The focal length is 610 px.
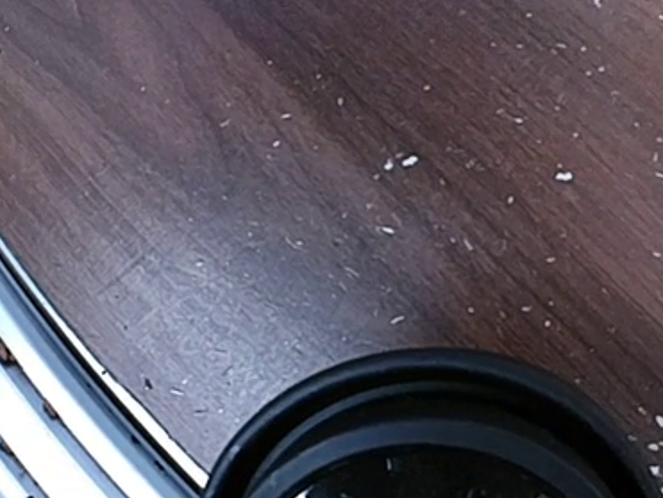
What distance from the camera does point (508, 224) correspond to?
0.19m

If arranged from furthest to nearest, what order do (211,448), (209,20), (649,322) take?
(209,20) → (211,448) → (649,322)

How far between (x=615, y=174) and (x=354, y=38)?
101 millimetres

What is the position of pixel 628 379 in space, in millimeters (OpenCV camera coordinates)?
(94, 41, 173)

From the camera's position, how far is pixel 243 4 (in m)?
0.22

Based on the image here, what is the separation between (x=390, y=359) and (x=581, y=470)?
3.6cm

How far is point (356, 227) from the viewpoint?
0.20m

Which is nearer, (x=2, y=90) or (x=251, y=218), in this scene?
(x=251, y=218)

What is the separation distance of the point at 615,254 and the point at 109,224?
0.578 feet

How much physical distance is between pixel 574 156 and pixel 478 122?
34 millimetres

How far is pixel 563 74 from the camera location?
19.0cm

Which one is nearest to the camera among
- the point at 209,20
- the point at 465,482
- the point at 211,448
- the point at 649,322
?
the point at 465,482

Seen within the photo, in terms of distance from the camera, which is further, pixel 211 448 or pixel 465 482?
pixel 211 448

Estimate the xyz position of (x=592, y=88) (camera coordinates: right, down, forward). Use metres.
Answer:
(0.086, -0.056, 0.187)

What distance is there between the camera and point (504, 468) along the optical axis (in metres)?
0.08

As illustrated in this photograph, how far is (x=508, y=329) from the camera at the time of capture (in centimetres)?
18.3

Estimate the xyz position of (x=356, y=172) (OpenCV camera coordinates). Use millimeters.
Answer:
(8, -25, 199)

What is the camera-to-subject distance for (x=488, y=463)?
0.08 metres

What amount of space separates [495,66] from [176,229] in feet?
0.40

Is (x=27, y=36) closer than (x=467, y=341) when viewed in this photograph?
No

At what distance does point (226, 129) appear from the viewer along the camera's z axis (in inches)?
8.26

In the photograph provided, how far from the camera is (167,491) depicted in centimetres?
19.8

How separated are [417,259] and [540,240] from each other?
0.04 m
